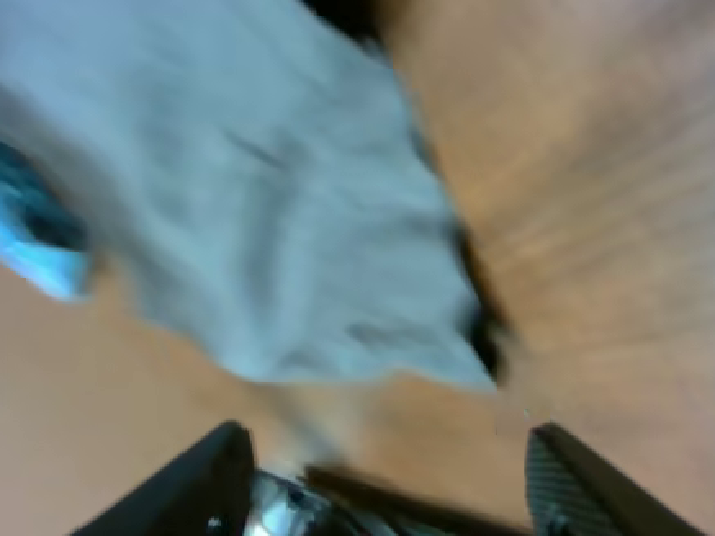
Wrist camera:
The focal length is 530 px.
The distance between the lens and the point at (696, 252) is 13 cm.
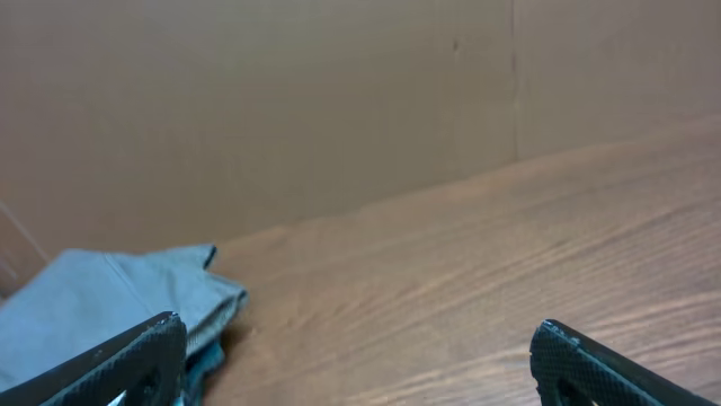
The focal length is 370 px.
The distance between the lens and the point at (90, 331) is 30 cm.
